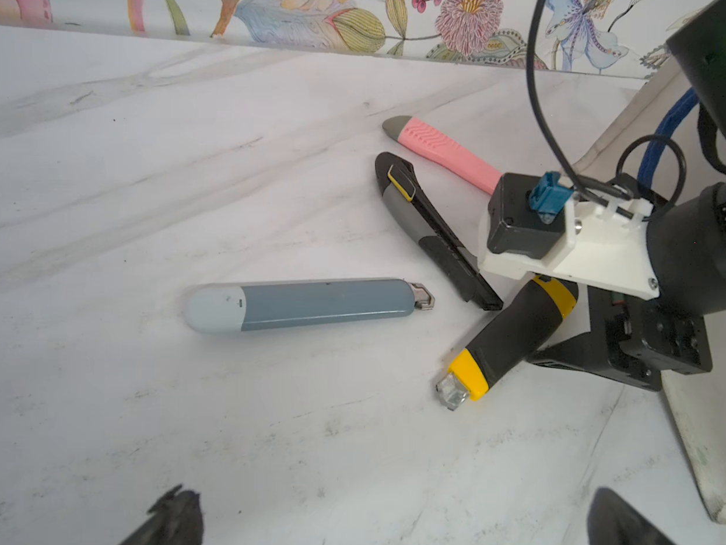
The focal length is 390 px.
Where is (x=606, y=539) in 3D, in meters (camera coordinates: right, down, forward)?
(0.055, 0.056, 0.081)

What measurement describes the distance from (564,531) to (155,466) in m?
0.236

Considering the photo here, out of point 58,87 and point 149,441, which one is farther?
point 58,87

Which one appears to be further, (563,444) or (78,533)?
(563,444)

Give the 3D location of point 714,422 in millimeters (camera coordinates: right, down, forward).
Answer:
(260, 104, 262)

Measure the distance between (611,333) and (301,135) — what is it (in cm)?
28.4

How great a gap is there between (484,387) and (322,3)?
406 mm

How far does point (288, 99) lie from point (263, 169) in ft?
0.292

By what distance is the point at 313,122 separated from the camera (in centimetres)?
36.9

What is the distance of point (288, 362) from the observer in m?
0.249

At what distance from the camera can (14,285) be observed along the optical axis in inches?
9.60

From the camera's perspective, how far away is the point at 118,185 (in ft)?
0.962

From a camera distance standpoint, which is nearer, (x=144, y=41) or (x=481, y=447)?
(x=481, y=447)

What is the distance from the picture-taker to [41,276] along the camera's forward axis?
0.818ft

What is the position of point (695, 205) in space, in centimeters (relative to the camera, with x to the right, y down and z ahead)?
(16.1, -3.0, 17.7)

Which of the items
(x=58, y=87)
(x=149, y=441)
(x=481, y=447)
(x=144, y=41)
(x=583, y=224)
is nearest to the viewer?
(x=583, y=224)

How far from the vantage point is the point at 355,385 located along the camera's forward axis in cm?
24.9

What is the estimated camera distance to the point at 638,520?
7.3 centimetres

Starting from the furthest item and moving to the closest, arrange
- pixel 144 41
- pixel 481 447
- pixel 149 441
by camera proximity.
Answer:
pixel 144 41
pixel 481 447
pixel 149 441

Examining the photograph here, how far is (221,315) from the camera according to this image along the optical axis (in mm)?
241

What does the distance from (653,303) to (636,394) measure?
0.452 feet

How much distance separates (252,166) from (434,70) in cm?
25.5

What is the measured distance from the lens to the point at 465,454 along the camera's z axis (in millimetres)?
237
